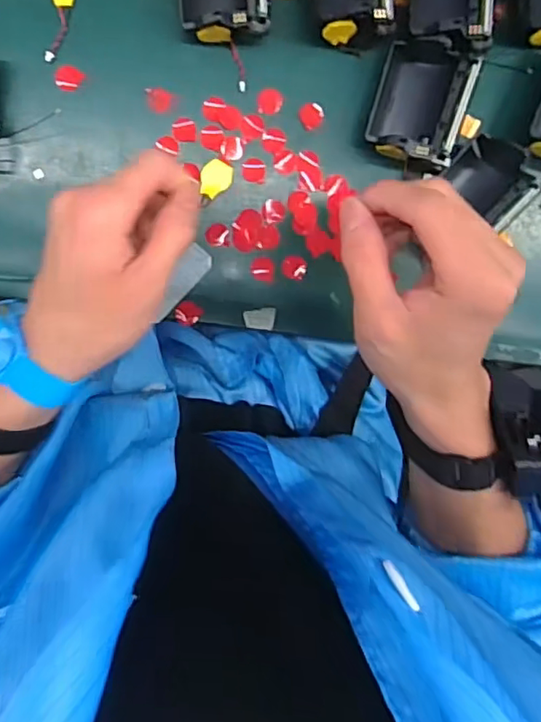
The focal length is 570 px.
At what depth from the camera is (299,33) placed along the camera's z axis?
1.159 feet

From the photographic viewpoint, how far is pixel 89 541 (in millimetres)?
255

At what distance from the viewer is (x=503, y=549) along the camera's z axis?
38.0cm

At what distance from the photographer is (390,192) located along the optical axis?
0.913 ft

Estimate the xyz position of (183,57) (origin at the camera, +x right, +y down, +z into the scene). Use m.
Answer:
(-0.056, -0.197, 0.341)

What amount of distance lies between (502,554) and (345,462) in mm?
103

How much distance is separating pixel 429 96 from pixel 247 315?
185 mm

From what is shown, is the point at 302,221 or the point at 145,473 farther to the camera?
the point at 302,221

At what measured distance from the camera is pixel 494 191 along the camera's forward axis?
384mm

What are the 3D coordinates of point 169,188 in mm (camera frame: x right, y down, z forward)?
(-52, -89, 279)

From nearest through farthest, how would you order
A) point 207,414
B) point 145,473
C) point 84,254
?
point 84,254 < point 145,473 < point 207,414

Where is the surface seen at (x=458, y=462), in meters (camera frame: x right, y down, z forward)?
(0.101, 0.053, 0.344)

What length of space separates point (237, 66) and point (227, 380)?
243 millimetres

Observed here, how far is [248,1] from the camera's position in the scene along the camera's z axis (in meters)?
0.322

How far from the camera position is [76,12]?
32.1 centimetres

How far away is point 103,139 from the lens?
0.345 metres

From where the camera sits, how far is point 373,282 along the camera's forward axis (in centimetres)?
28.5

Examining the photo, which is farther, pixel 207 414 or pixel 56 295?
pixel 207 414

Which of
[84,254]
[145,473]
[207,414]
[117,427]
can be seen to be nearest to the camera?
[84,254]

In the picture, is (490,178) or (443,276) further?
(490,178)

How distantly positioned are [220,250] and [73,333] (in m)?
0.142

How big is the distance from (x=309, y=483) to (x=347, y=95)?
24.7 cm

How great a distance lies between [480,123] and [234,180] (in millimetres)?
168
